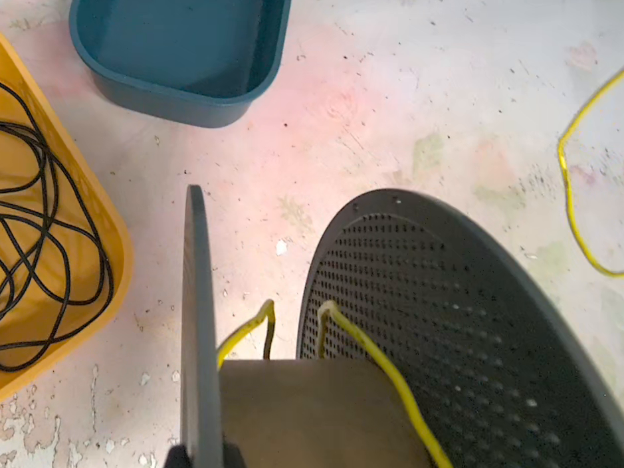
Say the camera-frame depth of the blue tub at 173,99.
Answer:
12.4 in.
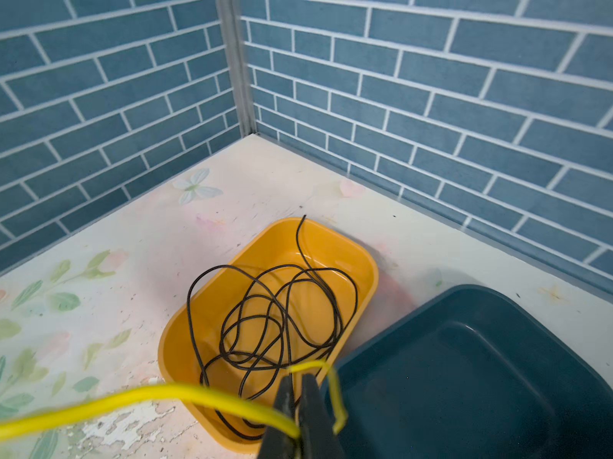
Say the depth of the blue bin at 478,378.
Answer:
11.6 in.
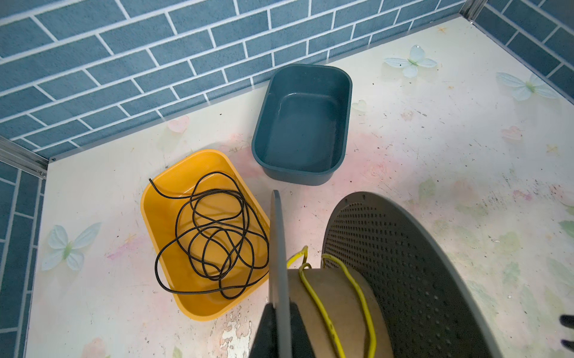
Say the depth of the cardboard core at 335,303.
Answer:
4.6 in.
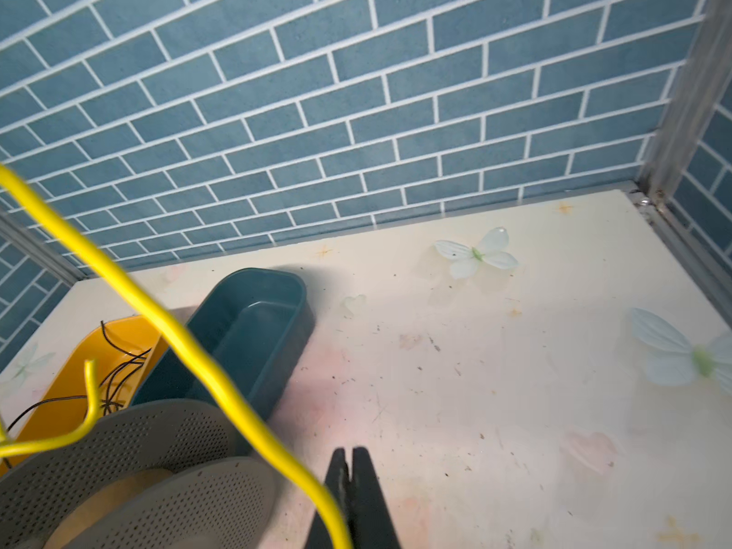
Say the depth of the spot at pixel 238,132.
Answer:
19.0 in.
